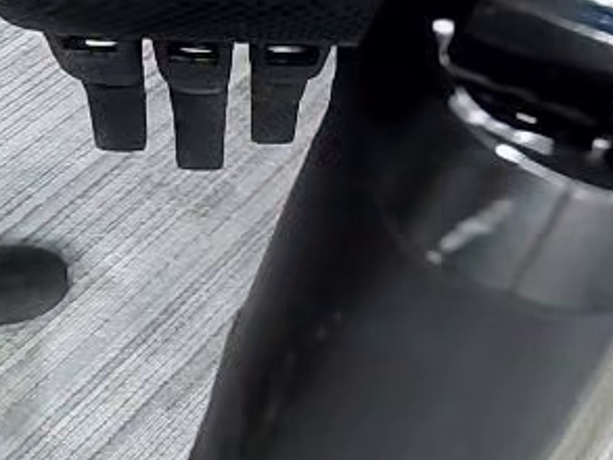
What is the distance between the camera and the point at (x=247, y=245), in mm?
701 mm
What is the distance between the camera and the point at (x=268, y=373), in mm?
94 mm
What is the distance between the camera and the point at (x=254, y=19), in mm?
82 mm
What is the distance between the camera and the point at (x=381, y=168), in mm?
74 mm
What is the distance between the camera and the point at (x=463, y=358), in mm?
79 mm
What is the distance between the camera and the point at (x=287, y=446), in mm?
93 mm
